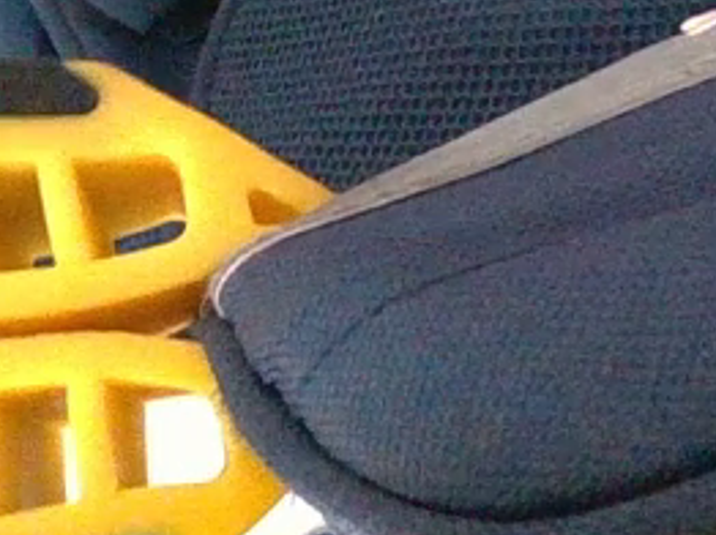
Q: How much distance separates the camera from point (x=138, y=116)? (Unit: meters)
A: 0.112 m
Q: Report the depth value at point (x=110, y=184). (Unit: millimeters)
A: 112 mm
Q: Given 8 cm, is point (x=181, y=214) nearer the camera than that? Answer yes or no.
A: No
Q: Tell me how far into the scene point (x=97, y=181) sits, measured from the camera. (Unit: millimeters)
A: 111 mm
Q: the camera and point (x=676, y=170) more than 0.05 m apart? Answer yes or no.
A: Yes
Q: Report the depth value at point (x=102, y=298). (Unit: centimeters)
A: 10.4 cm
